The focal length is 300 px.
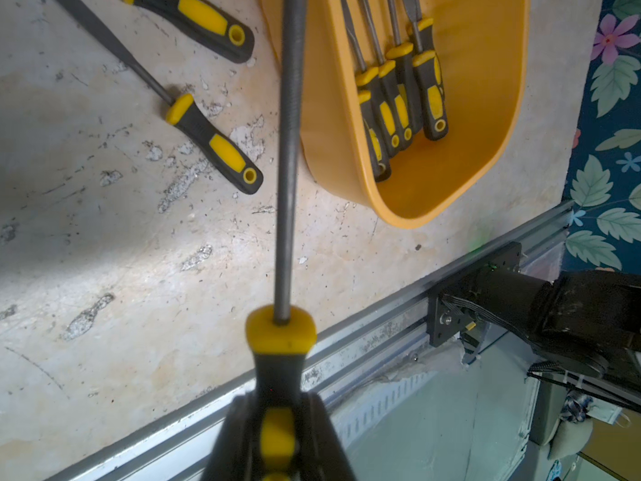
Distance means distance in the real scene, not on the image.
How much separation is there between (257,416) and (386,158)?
195 mm

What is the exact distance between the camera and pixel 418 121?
243 mm

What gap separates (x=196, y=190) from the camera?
0.162m

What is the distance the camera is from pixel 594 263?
0.590m

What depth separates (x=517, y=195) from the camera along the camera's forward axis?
0.439m

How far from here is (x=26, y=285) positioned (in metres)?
0.123

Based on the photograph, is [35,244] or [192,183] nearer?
[35,244]

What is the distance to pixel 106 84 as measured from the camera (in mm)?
126

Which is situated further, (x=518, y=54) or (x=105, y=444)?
(x=518, y=54)

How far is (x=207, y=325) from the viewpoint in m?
0.187

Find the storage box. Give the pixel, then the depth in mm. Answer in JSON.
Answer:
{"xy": [472, 58], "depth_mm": 235}

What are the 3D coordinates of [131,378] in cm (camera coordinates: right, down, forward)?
(-10.9, 7.4, 16.4)

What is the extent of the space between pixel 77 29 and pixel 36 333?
131 millimetres

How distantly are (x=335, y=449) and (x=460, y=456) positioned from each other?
56.8 centimetres

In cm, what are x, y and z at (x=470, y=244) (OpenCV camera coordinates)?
(17.4, 0.5, 38.6)

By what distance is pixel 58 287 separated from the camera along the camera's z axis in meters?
0.131

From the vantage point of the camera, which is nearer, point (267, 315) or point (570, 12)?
point (267, 315)

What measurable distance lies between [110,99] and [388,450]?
414 mm
